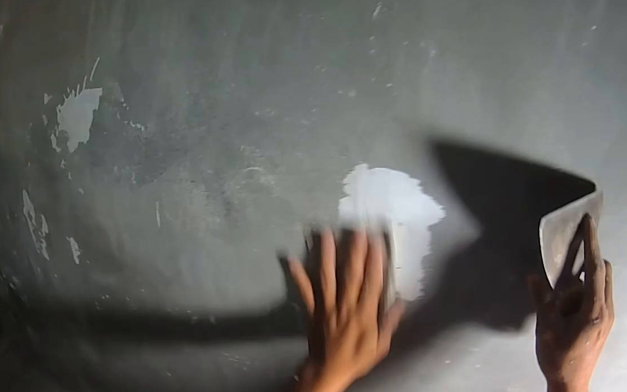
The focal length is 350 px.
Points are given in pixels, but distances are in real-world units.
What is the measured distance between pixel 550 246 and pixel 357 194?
0.564ft

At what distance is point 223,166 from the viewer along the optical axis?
13.80 inches

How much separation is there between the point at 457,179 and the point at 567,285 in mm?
133

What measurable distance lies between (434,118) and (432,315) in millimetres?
204

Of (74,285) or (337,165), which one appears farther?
(74,285)

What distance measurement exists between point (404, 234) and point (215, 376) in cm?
44.0

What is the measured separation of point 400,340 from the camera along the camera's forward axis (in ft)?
1.20

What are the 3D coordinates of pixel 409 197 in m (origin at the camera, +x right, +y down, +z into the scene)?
(0.084, 0.000, 0.298)

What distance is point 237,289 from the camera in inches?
16.15

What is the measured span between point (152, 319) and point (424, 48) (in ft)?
1.83

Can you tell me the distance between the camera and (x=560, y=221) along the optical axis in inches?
8.21

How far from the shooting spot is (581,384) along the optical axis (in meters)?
0.19

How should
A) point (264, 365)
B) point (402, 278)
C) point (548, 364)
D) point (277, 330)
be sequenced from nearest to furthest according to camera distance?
point (548, 364)
point (402, 278)
point (277, 330)
point (264, 365)

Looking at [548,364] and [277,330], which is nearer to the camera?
[548,364]

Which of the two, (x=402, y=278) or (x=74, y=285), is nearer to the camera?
(x=402, y=278)

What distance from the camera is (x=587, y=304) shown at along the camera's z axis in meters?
0.20

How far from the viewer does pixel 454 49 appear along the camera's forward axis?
23.8cm

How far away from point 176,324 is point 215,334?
0.264ft

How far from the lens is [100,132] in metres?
0.39

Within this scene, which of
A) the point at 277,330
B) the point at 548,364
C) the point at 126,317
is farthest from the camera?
the point at 126,317

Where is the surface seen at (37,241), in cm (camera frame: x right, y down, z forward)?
(-62.2, 6.8, 59.7)

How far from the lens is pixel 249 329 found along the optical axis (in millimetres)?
435

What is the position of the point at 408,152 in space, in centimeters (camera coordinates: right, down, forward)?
(7.8, -3.8, 28.4)
